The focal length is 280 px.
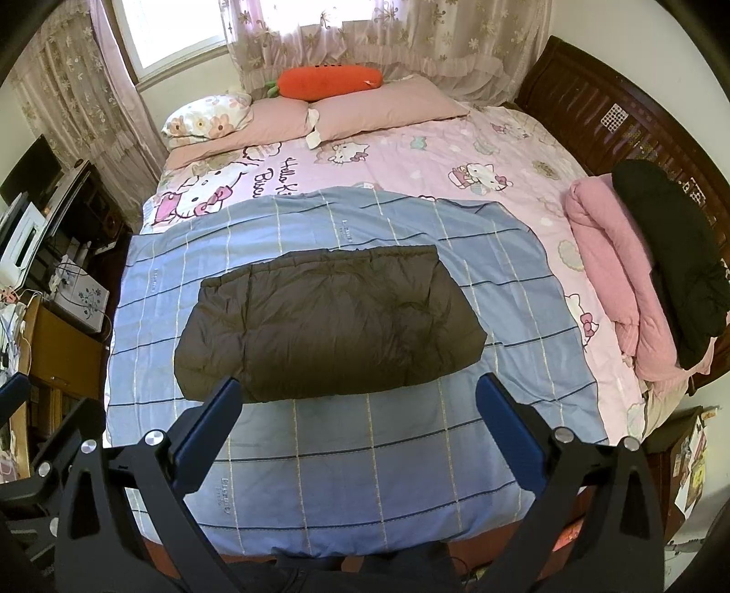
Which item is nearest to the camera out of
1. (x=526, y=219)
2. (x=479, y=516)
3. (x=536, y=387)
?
(x=479, y=516)

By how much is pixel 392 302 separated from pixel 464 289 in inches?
8.89

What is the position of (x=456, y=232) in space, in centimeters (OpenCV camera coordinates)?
(26.1, -18.0, 72.8)

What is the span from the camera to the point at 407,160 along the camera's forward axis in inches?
35.06

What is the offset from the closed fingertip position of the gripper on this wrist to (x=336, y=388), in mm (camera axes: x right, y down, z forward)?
(-48, 127, 362)

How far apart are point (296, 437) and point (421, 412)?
0.860ft

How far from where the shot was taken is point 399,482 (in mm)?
467

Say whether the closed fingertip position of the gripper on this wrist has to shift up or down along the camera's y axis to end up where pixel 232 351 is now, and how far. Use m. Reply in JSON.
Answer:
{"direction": "down", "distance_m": 0.061}

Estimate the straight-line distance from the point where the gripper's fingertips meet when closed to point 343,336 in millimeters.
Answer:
356

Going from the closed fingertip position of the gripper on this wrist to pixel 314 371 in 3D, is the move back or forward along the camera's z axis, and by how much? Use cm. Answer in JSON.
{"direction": "forward", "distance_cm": 34.2}

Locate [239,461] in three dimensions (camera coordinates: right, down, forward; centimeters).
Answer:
(-26.2, 35.0, 48.5)

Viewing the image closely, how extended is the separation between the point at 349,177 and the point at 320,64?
0.75 metres

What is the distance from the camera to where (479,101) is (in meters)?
1.16

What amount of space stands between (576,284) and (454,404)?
0.51 meters

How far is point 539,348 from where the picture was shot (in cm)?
57.0

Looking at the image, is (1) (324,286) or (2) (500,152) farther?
(2) (500,152)

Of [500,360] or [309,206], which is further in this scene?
[309,206]

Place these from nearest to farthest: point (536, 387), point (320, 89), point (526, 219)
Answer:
point (536, 387)
point (526, 219)
point (320, 89)

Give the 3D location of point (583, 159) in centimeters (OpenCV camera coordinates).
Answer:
(107.0, -66.8, 90.8)

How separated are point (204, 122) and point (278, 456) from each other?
1.19m

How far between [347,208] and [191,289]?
0.50 m

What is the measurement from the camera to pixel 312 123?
3.188 feet

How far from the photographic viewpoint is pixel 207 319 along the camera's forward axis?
51.7cm

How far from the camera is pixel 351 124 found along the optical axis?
94.3 centimetres

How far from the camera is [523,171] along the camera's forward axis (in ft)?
2.83

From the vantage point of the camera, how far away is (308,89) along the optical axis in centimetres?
99.1

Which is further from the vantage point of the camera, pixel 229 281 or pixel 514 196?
pixel 514 196
